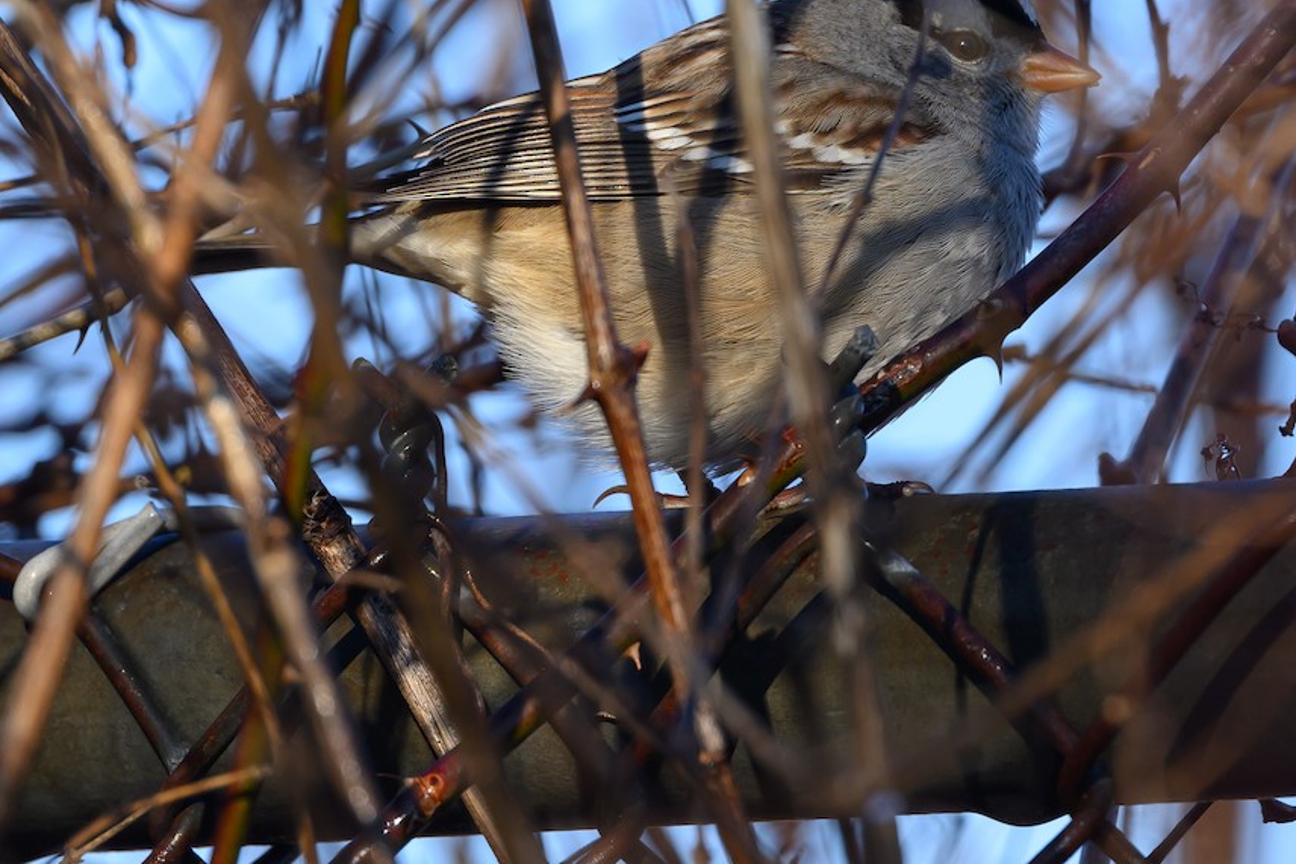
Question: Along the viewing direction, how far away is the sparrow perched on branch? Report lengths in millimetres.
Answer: 390 millimeters

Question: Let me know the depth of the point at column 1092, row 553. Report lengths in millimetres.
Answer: 246 millimeters

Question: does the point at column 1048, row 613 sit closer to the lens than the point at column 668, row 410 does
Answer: Yes

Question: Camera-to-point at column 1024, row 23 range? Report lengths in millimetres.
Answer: 437 millimeters

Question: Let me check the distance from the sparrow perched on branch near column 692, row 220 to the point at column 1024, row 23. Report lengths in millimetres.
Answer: 77 millimeters

